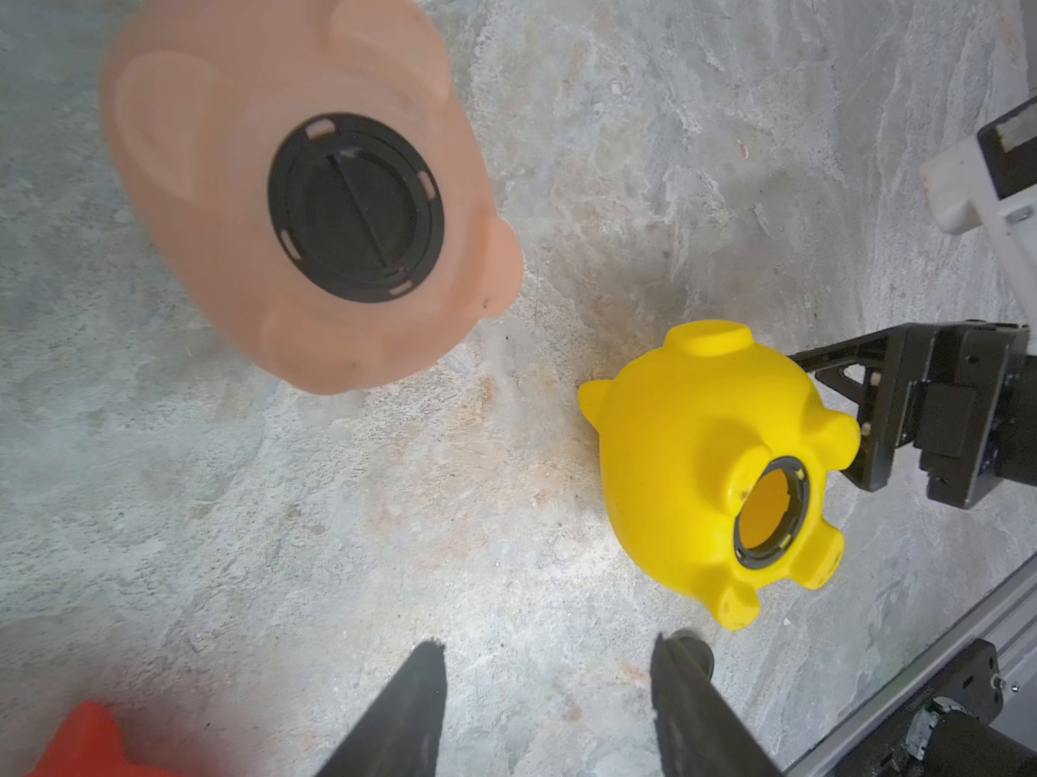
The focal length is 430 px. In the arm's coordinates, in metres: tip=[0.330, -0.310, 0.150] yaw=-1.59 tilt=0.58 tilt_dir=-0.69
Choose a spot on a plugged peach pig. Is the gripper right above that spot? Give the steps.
Plugged peach pig: at (312, 196)
Going straight down, the gripper lands at: (451, 510)
Error right in the picture ≈ -0.050 m
Error up in the picture ≈ 0.102 m
Picture right, in the arm's axes = (cos(yaw), sin(yaw)) = (cos(-1.59), sin(-1.59)) = (-0.019, -1.000)
Picture up, in the arm's axes = (-sin(yaw), cos(yaw)) = (1.000, -0.019)
Move = error right · picture right + error up · picture up = -0.050 · (-0.019, -1.000) + 0.102 · (1.000, -0.019) = (0.103, 0.048) m
New position = tip + move = (0.330, -0.310) + (0.103, 0.048) = (0.433, -0.262) m
Length of the move = √(0.103² + 0.048²) = 0.114 m
Lined up (within 0.02 m)? 0.114 ≥ 0.02, so no
